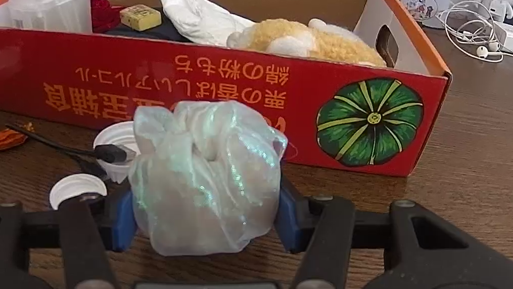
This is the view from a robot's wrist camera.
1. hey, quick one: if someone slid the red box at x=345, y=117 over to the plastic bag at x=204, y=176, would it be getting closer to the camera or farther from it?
closer
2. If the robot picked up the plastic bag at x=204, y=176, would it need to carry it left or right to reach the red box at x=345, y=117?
right
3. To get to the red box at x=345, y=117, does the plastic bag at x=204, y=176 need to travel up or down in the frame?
up
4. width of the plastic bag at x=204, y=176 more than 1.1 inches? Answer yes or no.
yes
